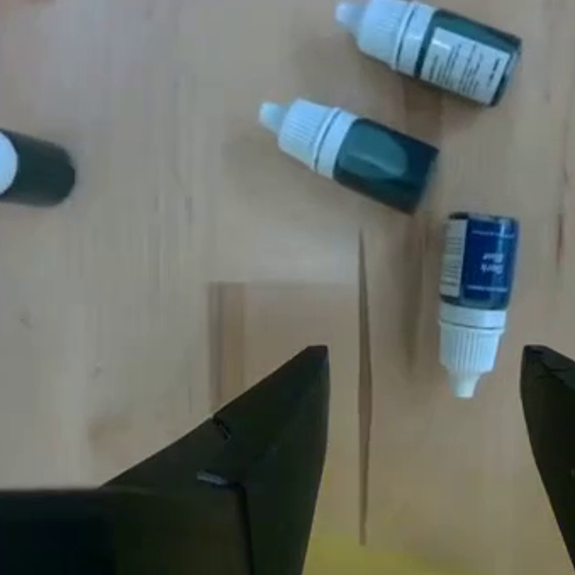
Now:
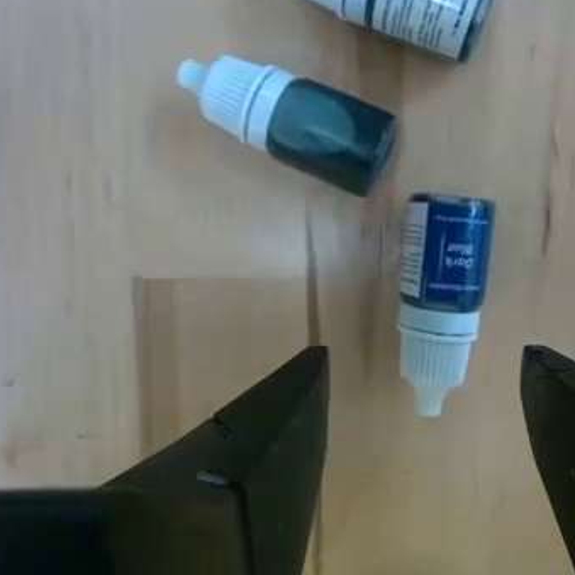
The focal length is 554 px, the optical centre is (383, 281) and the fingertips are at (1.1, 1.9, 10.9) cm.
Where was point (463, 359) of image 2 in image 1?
[493, 349]
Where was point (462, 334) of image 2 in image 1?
[492, 328]
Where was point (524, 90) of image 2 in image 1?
[542, 129]
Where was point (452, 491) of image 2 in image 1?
[482, 463]
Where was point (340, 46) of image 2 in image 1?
[389, 91]
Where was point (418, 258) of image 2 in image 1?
[458, 265]
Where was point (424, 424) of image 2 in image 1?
[460, 404]
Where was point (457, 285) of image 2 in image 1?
[489, 287]
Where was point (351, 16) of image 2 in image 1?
[403, 68]
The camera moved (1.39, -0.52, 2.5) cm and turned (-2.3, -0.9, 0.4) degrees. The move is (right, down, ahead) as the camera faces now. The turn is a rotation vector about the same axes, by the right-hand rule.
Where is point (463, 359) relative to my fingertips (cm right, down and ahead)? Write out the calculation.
In image 1: (493, 349)
Lens distortion: small
With the camera's turn undone = (493, 349) rotated by (2.3, 0.9, -0.4) degrees = (502, 326)
Parallax in x = 502 − 463 = 39 px
Pixels from centre = 502 − 383 = 119 px
Depth = (focal length × move right − pixels from centre × move ahead) ÷ parallax = (554 × 1.39 − 119 × 2.5) ÷ 39 = (770.06 − 297.5) ÷ 39 = 472.56 ÷ 39 = 12.1 cm
Right of the camera = (x − centre x) × depth ÷ focal length = (463 − 383) × 12.1 ÷ 554 = 1.7 cm
Down from the camera = (y − centre y) × depth ÷ focal length = (359 − 281) × 12.1 ÷ 554 = 1.7 cm
From the fingertips = (right, down, depth) − fingertips = (1.7, 1.7, 12.1) − (1.1, 1.9, 10.9) = (0.6, -0.2, 1.2) cm
Between the fingers? maybe
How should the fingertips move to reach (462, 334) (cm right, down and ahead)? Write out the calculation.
In image 1: (492, 328)
Lens distortion: small
With the camera's turn undone = (492, 328) rotated by (2.3, 0.9, -0.4) degrees = (501, 305)
Parallax in x = 501 − 462 = 39 px
Pixels from centre = 501 − 383 = 118 px
Depth = (focal length × move right − pixels from centre × move ahead) ÷ parallax = (554 × 1.39 − 118 × 2.5) ÷ 39 = (770.06 − 295) ÷ 39 = 475.06 ÷ 39 = 12.2 cm
Right of the camera = (x − centre x) × depth ÷ focal length = (462 − 383) × 12.2 ÷ 554 = 1.7 cm
Down from the camera = (y − centre y) × depth ÷ focal length = (334 − 281) × 12.2 ÷ 554 = 1.2 cm
From the fingertips = (right, down, depth) − fingertips = (1.7, 1.2, 12.2) − (1.1, 1.9, 10.9) = (0.6, -0.7, 1.3) cm
Between the fingers? maybe
